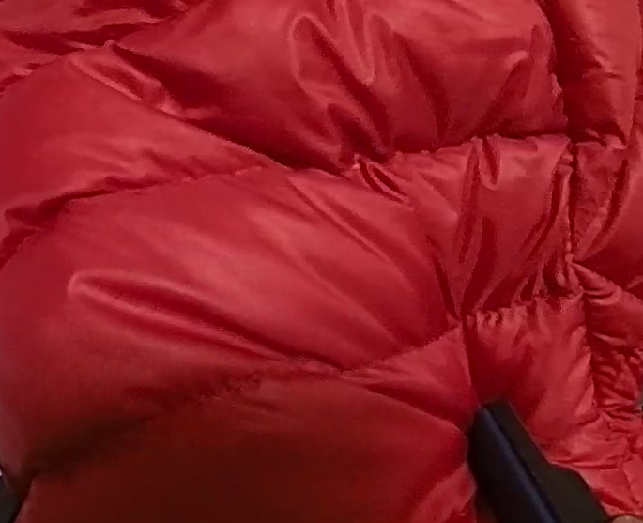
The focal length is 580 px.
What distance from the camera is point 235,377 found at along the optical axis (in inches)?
2.88

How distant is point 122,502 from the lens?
68mm

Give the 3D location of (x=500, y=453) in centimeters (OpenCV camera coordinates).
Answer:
(3.1, 3.2, 9.2)

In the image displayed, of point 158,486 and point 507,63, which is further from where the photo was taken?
point 507,63

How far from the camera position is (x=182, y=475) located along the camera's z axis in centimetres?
6.9

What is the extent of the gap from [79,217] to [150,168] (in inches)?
0.50

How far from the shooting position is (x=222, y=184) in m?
0.083

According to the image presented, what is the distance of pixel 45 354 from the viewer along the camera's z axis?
7.0 cm

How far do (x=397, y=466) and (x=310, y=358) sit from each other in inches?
0.79

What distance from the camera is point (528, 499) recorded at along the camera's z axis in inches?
3.21

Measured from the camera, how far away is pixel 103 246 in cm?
7.4

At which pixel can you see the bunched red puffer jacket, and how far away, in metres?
(337,176), 0.091 metres

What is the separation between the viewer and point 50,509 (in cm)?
7.0

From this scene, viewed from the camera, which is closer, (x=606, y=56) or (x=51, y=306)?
(x=51, y=306)

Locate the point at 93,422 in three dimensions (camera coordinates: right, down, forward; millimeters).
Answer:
(-29, 21, 69)

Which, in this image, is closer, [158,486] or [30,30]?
[158,486]

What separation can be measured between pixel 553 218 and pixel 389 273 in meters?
0.043

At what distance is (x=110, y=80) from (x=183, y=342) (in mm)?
45
